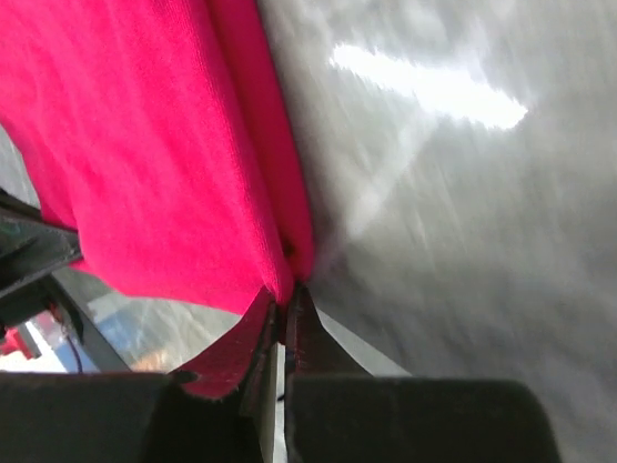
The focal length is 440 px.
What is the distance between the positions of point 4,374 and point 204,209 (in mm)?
121

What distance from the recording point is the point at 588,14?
0.217ft

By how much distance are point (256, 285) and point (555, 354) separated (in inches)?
3.51

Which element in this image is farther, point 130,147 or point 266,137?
point 130,147

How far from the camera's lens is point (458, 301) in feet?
0.352

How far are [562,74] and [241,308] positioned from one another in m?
0.126

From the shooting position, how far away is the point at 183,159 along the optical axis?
5.81 inches

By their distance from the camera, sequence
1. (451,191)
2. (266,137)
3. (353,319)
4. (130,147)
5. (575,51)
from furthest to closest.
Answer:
(130,147) > (353,319) > (266,137) > (451,191) > (575,51)

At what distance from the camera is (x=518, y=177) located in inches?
3.30

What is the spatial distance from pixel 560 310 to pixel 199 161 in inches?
4.30

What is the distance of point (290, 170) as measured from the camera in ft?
0.403

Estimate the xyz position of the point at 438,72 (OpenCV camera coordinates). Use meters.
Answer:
(0.025, -0.031, 0.086)

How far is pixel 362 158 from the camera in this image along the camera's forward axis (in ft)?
0.356

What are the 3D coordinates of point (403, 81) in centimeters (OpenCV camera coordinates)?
(2.0, -3.1, 9.2)

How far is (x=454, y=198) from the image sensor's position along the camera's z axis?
0.095m

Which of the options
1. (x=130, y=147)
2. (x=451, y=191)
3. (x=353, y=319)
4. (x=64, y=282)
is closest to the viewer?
(x=451, y=191)

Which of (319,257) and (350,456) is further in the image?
(319,257)

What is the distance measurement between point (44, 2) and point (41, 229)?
0.546ft

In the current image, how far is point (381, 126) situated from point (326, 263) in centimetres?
5.1

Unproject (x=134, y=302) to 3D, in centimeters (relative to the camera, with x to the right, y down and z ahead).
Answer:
(-12.8, 5.2, 31.7)

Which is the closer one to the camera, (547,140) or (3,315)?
(547,140)

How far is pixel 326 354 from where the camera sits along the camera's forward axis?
0.086 metres

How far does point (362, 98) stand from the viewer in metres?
0.101
